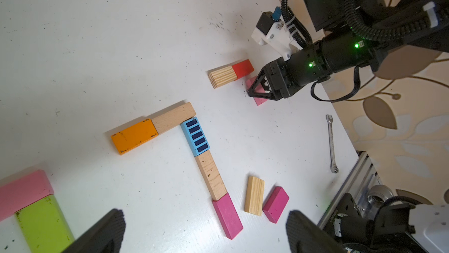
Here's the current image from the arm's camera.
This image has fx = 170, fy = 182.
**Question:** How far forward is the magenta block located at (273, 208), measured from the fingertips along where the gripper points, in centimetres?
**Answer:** 15.2 centimetres more.

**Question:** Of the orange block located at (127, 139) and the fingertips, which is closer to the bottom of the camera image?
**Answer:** The fingertips are closer to the bottom edge than the orange block located at (127, 139).

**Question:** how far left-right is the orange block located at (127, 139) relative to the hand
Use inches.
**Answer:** 4.3 inches left, approximately.

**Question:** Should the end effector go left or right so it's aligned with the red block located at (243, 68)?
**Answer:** For the red block located at (243, 68), it's right.

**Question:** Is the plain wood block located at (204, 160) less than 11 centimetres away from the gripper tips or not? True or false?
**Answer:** false

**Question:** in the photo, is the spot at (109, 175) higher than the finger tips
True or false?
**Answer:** True.

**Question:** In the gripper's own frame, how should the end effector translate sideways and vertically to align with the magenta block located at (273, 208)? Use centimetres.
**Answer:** Move 12.6 centimetres right and 19.0 centimetres down.

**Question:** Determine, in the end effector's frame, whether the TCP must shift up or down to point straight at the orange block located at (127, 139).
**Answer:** You'd move down.

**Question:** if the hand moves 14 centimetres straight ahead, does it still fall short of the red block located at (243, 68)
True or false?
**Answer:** true

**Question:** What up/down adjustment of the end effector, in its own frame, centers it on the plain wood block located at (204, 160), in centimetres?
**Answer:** It's 9.1 centimetres down in the gripper's frame.

